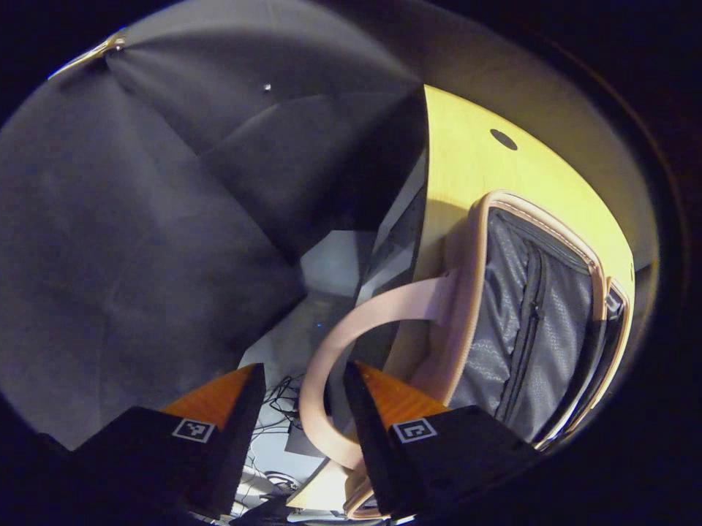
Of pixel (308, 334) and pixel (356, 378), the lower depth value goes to pixel (356, 378).
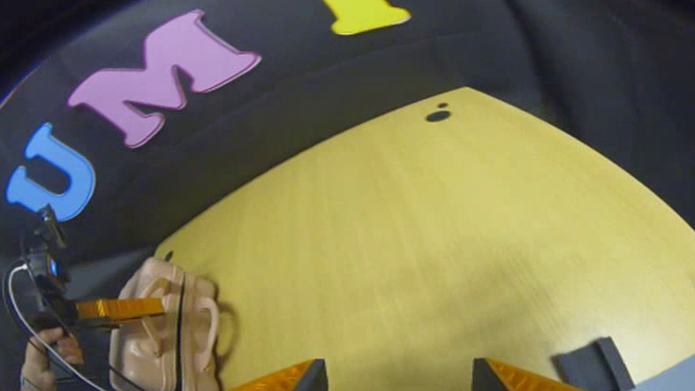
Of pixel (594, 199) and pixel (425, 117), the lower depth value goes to pixel (594, 199).
